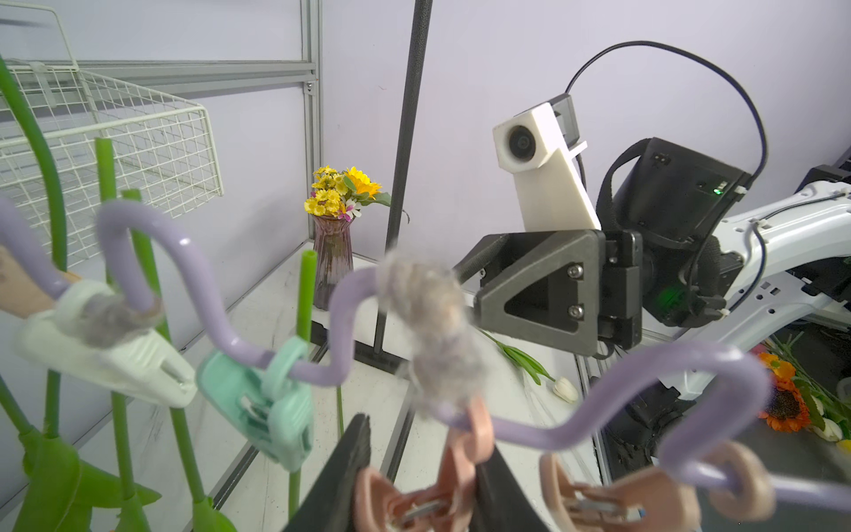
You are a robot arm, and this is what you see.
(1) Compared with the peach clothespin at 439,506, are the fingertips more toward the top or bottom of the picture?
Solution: top
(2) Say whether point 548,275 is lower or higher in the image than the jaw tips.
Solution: higher
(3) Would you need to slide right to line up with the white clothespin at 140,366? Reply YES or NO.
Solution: NO
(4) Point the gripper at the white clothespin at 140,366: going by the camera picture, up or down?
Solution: up
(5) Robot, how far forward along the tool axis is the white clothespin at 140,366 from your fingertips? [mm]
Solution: ~10 mm
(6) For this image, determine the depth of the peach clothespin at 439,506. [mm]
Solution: ~78 mm
